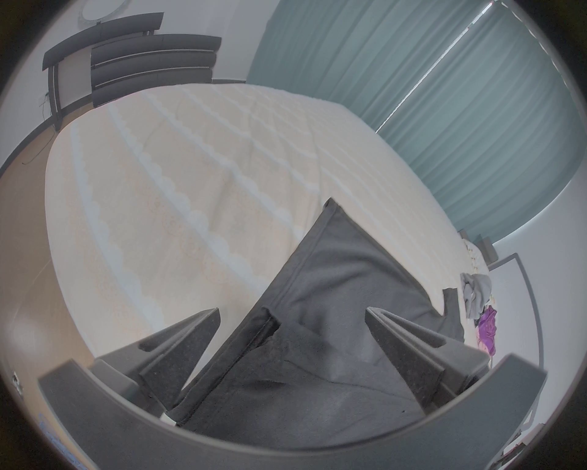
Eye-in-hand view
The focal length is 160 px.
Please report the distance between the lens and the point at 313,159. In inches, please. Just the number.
10.9
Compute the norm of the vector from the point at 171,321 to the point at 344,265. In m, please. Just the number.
0.177
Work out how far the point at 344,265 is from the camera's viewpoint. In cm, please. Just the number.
18.1
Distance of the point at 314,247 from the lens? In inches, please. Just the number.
6.9
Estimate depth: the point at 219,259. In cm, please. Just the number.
12.8
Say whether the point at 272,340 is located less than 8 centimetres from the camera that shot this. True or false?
false
